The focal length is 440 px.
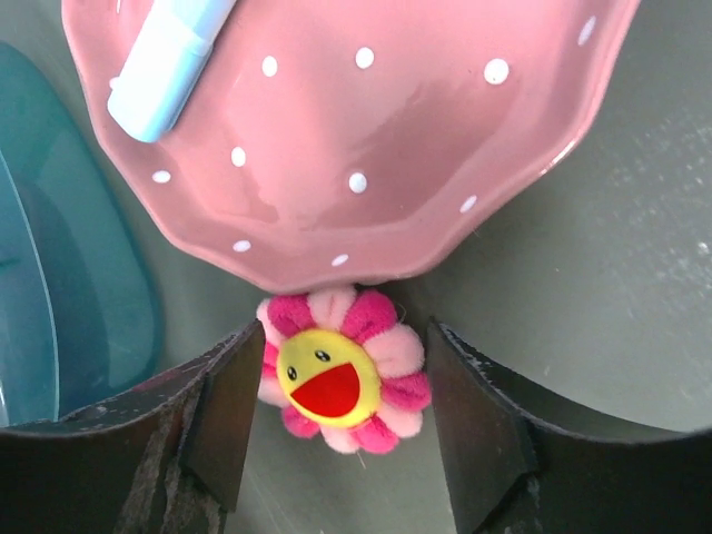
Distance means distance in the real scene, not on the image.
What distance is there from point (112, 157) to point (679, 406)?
0.21 metres

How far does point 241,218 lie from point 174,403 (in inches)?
3.74

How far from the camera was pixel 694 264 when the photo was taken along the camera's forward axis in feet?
0.38

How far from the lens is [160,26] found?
14.5 cm

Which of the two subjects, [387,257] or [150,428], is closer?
[150,428]

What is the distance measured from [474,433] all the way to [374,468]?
9.2 centimetres

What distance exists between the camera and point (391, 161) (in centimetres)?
13.7

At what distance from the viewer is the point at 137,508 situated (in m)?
0.06

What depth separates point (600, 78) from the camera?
0.323 feet

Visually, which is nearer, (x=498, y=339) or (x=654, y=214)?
(x=654, y=214)

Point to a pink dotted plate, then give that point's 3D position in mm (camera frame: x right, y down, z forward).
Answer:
[356,121], at (0, -48, 140)

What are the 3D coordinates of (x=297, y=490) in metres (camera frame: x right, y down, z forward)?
(-0.026, 0.098, 0.193)

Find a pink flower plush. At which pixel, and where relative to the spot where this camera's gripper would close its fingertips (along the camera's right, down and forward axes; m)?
(338, 384), offset (-0.002, 0.019, 0.002)

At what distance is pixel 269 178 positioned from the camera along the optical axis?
0.16 meters

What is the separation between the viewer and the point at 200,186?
170 mm

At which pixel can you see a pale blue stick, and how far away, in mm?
(167, 56), 148 mm

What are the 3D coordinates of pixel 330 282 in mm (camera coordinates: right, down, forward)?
(-8, 4, 141)

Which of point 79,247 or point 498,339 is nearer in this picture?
point 498,339

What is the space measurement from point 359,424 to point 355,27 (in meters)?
0.13

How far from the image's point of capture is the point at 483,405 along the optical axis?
88 mm
